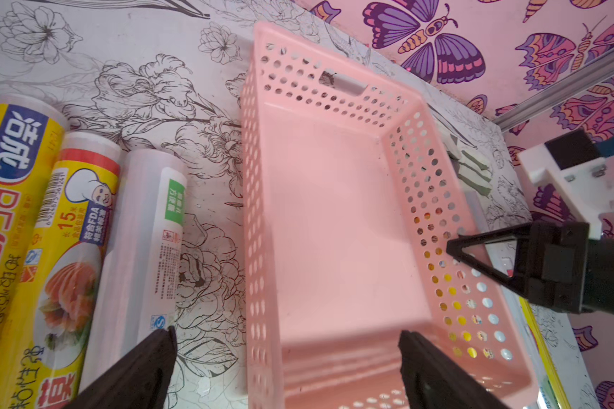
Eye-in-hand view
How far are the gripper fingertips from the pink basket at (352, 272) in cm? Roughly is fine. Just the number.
19

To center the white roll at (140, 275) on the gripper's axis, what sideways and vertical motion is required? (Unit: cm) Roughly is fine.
left 10 / down 2

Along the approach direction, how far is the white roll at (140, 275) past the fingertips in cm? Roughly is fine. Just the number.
6

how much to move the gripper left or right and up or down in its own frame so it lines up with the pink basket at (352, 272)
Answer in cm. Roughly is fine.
right 7 / down 10

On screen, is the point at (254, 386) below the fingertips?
yes

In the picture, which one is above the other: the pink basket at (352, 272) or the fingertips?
the pink basket at (352, 272)

